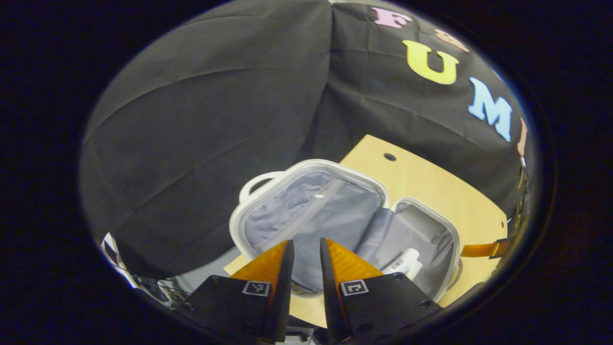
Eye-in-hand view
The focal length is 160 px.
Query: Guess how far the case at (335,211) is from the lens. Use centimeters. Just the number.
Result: 31
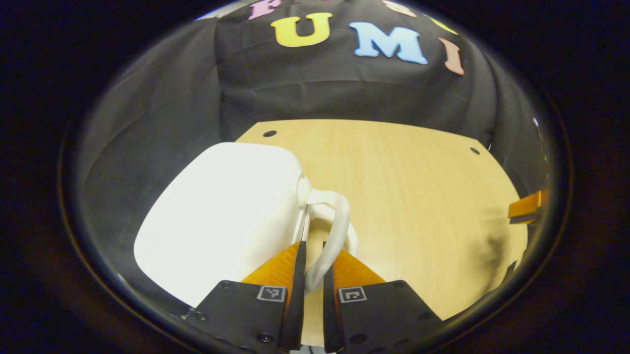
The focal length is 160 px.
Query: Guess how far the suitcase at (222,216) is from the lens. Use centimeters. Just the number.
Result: 13
